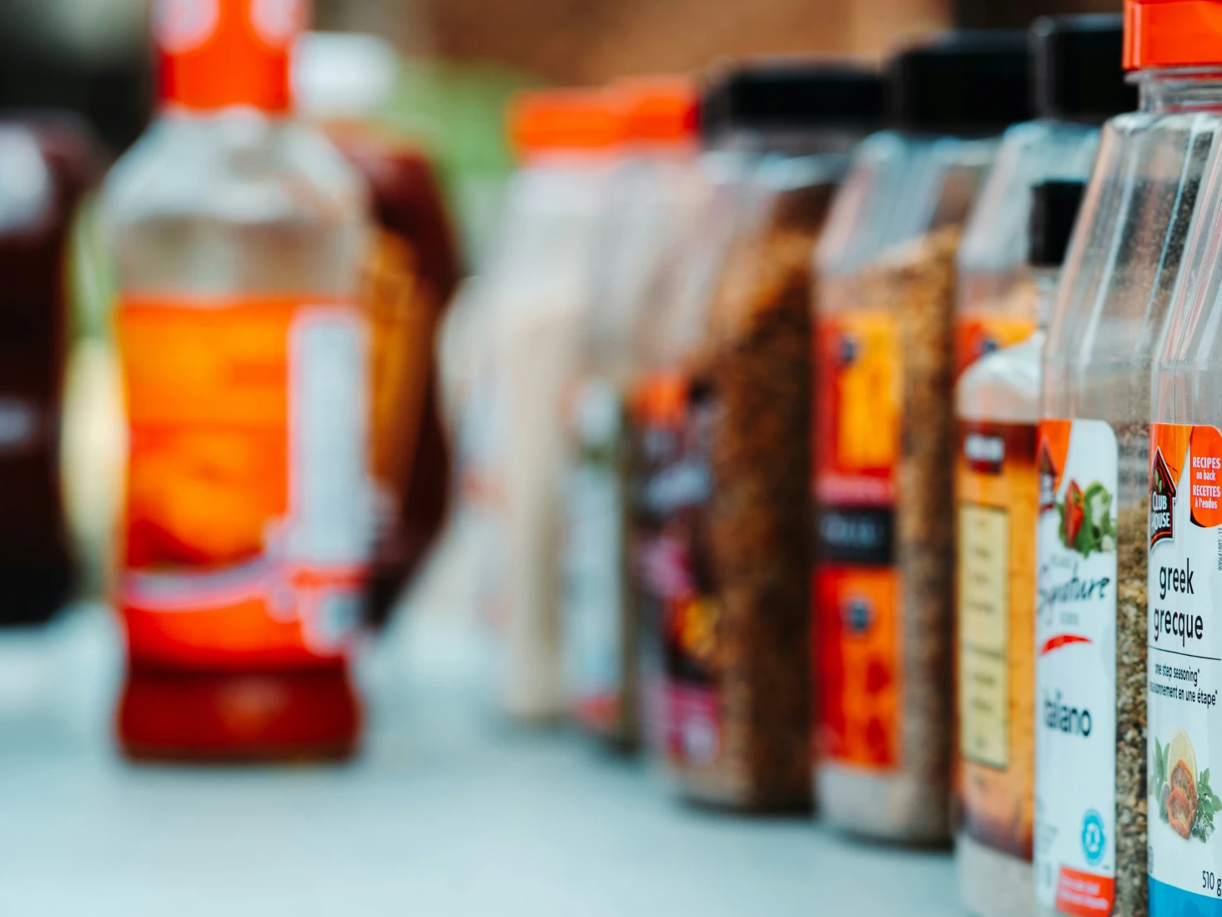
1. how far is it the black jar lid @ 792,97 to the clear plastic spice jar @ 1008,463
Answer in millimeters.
163 millimeters
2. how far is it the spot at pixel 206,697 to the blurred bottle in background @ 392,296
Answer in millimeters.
174 millimeters
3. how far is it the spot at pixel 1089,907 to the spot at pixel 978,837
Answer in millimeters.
56 millimeters
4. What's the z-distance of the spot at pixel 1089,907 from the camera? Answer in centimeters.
63.3 centimeters
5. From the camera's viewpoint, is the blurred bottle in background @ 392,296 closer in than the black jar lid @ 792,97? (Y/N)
N
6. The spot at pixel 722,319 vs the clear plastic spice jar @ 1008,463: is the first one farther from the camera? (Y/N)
Y
